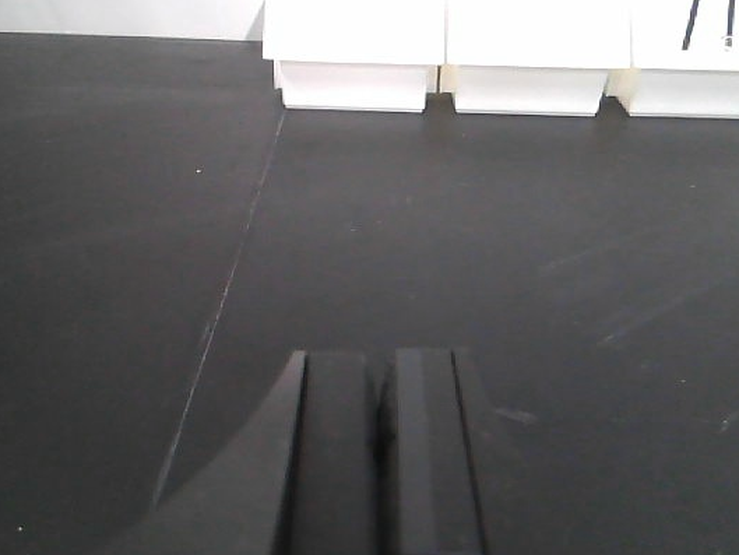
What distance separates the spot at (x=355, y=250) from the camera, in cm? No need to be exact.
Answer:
Estimated at 44 cm.
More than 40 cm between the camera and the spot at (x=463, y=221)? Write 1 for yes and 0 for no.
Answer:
1
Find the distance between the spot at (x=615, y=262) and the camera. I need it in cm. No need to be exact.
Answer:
Estimated at 43 cm.
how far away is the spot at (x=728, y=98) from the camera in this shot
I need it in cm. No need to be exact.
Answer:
61 cm from the camera.
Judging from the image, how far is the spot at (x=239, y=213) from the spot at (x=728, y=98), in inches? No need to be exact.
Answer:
It comes to 18 in.
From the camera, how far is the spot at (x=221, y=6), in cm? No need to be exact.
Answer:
Maybe 77 cm.
